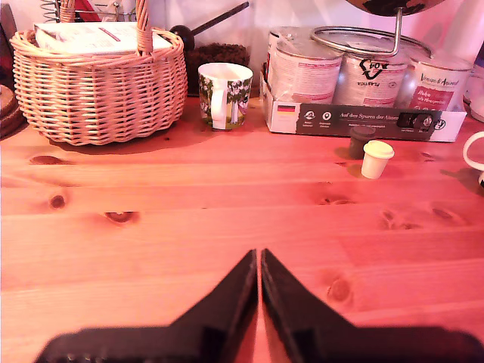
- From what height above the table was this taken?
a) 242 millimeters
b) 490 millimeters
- a
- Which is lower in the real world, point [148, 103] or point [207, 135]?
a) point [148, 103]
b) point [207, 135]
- b
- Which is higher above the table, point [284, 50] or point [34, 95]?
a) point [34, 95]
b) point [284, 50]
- b
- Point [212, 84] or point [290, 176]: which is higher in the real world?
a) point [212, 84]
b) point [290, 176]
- a
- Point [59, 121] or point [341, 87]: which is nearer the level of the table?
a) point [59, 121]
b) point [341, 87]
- a
